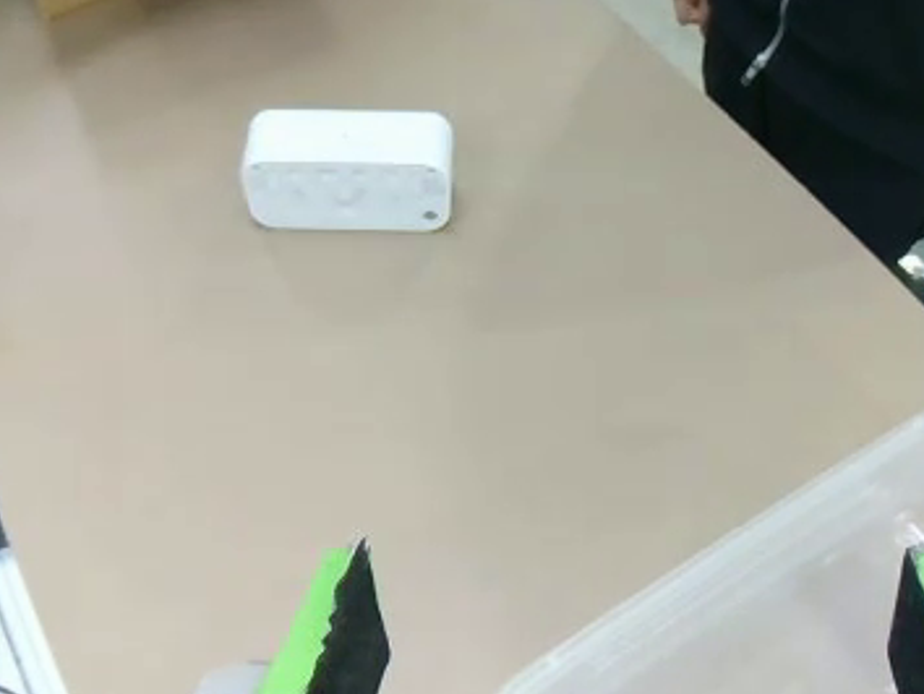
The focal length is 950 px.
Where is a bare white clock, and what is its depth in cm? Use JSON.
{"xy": [351, 168], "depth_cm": 57.9}
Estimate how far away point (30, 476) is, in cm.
49.3
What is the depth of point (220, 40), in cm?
73.7
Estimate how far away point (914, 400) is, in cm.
60.1
